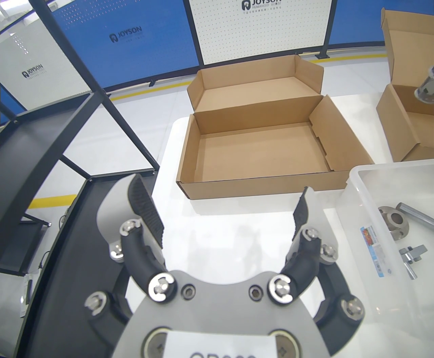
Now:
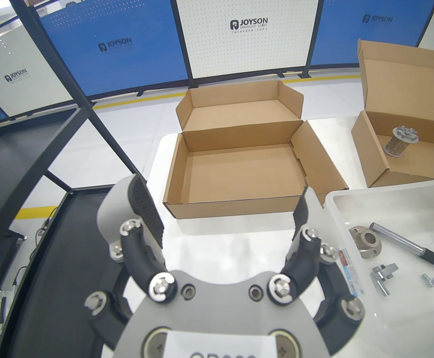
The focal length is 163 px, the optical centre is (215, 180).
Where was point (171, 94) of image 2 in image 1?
[183, 82]
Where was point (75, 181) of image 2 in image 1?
[94, 168]
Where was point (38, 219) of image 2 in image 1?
[62, 207]
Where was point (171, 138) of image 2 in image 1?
[183, 121]
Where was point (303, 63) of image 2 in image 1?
[321, 43]
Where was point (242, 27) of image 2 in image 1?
[254, 7]
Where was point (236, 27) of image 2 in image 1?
[248, 7]
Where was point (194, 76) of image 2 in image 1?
[205, 62]
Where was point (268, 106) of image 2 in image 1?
[284, 83]
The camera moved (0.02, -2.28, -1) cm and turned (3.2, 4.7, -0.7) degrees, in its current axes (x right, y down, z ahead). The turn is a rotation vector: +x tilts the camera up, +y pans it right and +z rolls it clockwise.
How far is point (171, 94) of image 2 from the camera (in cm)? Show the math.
Match in image 1: (183, 82)
Lens distortion: small
With the camera's turn undone = (183, 82) rotated by (-3.2, -4.7, 0.7) degrees = (171, 92)
Parallax in y = 92 - 94 = -2 px, too small to triangulate
Estimated depth ≈ 196.0 cm
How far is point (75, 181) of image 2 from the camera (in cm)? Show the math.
Match in image 1: (94, 168)
Lens distortion: too large to triangulate
Estimated depth ≈ 118.3 cm
